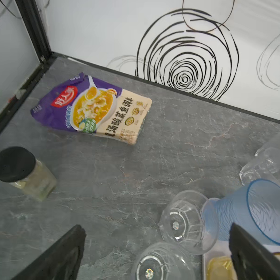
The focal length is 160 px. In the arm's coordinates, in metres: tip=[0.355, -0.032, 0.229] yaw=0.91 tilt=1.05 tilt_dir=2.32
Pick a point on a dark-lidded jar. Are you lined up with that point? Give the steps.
Dark-lidded jar: pixel (17, 169)
Where the gripper would land if lowered vertically: (123, 240)
Error right in the image ≈ -0.149 m
Error up in the image ≈ 0.070 m
Image right, in the arm's axes = (cos(yaw), sin(yaw)) = (cos(0.91), sin(0.91)) = (0.614, 0.790)
Image up, in the arm's axes = (-sin(yaw), cos(yaw)) = (-0.790, 0.614)
Move = error right × image right + error up × image up = -0.149 × (0.614, 0.790) + 0.070 × (-0.790, 0.614) = (-0.147, -0.075) m
Goal = tip + move = (0.355, -0.032) + (-0.147, -0.075) = (0.208, -0.107) m
Distance to move = √((-0.147)² + (-0.075)²) = 0.165 m
Lined up (within 0.02 m)? 0.165 ≥ 0.02, so no
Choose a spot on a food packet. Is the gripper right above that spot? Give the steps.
Food packet: pixel (92, 109)
Where the gripper would land if lowered vertically: (123, 240)
Error right in the image ≈ -0.101 m
Error up in the image ≈ 0.247 m
Image right, in the arm's axes = (cos(yaw), sin(yaw)) = (cos(0.91), sin(0.91)) = (0.614, 0.790)
Image up, in the arm's axes = (-sin(yaw), cos(yaw)) = (-0.790, 0.614)
Move = error right × image right + error up × image up = -0.101 × (0.614, 0.790) + 0.247 × (-0.790, 0.614) = (-0.257, 0.072) m
Goal = tip + move = (0.355, -0.032) + (-0.257, 0.072) = (0.098, 0.040) m
Distance to move = √((-0.257)² + 0.072²) = 0.267 m
Lined up (within 0.02 m)? 0.267 ≥ 0.02, so no
